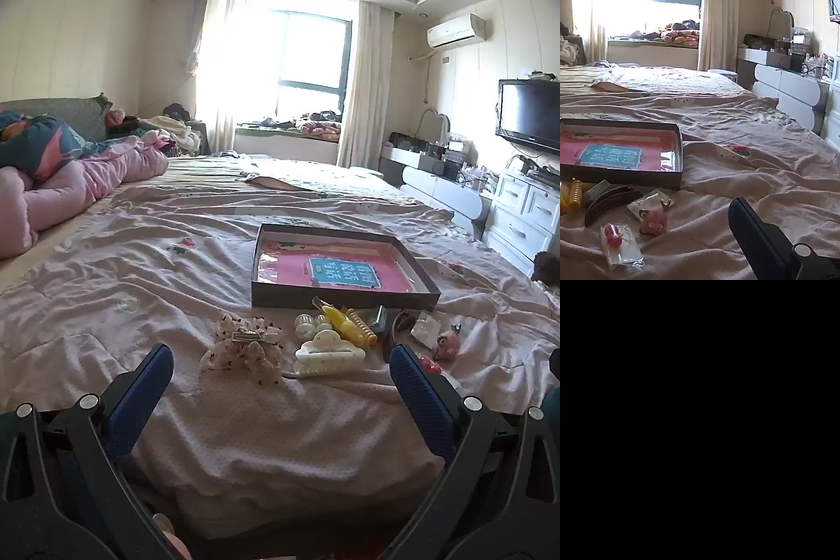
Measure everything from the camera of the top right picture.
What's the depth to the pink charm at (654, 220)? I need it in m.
0.280
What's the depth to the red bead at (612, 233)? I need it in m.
0.251
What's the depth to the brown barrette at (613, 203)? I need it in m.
0.320
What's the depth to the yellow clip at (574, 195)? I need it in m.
0.295
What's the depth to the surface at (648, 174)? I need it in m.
0.373
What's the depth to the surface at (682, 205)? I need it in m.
0.353
